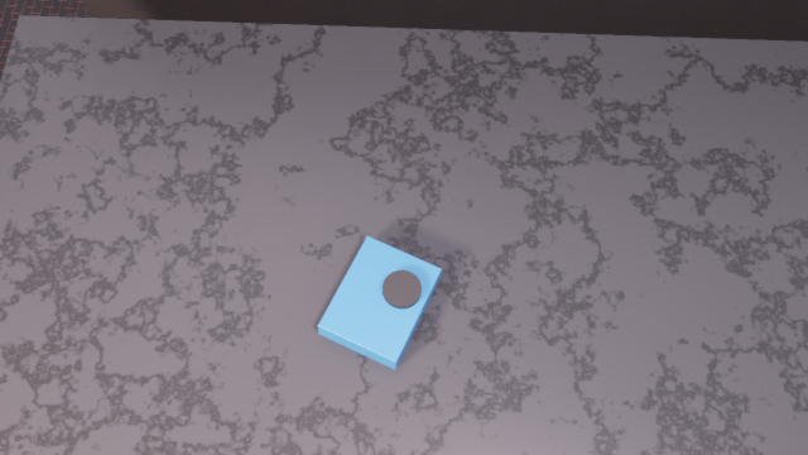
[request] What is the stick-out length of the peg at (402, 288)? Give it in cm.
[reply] 0.6cm.
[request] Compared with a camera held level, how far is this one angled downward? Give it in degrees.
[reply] 63 deg.
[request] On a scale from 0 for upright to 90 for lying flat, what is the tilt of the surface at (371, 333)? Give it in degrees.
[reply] 90 deg.
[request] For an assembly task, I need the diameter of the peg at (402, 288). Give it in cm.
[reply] 3.6cm.
